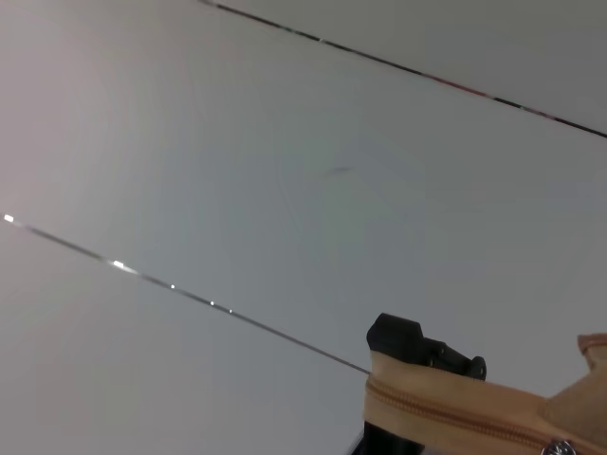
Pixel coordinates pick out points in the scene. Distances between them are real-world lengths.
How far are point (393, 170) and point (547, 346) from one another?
0.985ft

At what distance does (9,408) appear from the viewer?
0.770 metres

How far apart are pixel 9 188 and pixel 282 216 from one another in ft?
1.297

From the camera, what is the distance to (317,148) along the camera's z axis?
0.802 metres

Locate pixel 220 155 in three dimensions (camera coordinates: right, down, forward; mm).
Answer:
(-126, -103, 812)

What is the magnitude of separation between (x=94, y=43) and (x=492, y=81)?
57.2 cm

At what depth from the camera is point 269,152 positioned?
2.647 ft

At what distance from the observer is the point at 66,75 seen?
849 mm

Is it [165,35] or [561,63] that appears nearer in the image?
[561,63]

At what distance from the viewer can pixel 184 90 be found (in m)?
0.832

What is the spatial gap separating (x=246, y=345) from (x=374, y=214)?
245 mm

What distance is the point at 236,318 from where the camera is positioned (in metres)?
0.771

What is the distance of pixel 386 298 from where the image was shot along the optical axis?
0.759m

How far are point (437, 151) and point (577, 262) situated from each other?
0.228 metres

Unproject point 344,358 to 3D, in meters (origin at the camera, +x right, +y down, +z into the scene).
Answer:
(0.045, 0.170, 0.750)

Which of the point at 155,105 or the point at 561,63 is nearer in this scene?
the point at 561,63

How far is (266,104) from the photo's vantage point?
0.819 m

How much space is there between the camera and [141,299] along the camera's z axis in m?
0.785

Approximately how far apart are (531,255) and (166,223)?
19.36 inches

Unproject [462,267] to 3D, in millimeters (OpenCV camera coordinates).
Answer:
(200, 51, 756)
